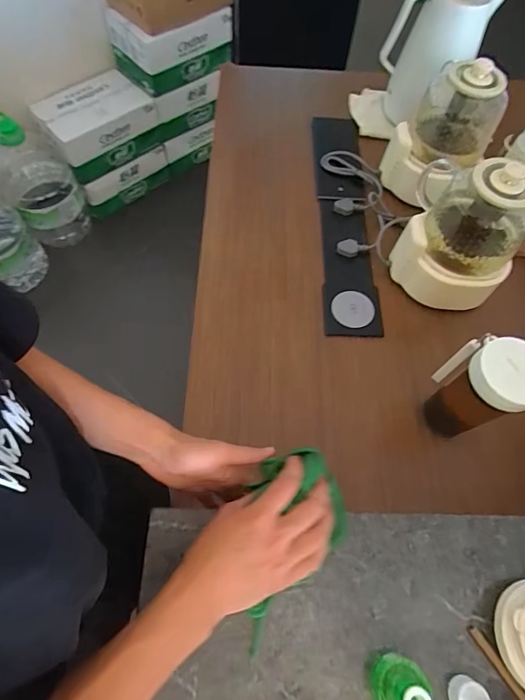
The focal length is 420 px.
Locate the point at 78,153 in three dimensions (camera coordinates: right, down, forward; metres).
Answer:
(-0.635, -0.679, 1.411)

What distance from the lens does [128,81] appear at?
1420 millimetres

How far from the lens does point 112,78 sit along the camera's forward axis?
4.558 feet

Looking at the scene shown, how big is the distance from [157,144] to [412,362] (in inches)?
53.51

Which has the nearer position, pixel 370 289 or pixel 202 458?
pixel 202 458

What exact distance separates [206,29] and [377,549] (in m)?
1.585

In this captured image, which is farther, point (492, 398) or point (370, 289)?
point (370, 289)

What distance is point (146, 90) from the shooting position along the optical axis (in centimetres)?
142.1

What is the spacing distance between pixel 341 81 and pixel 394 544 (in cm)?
101.2

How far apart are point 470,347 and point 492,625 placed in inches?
11.31

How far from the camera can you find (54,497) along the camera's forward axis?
247mm

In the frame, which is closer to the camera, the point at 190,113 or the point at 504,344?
the point at 504,344

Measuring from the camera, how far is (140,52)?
1346 millimetres

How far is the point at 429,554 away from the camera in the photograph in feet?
1.372

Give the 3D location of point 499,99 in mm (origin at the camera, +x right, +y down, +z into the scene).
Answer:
(384, -405, 658)

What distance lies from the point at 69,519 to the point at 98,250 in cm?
154.9

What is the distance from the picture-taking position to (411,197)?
2.582 feet

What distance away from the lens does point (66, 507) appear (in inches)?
10.07

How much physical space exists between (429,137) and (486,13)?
0.213m

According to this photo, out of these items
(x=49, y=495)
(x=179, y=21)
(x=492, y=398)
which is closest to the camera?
(x=49, y=495)

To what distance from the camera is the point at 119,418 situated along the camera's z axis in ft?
1.315

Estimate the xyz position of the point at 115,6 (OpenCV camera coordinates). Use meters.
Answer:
(-0.468, -1.094, 1.279)

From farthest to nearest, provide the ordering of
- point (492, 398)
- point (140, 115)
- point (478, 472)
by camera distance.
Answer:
point (140, 115) → point (478, 472) → point (492, 398)
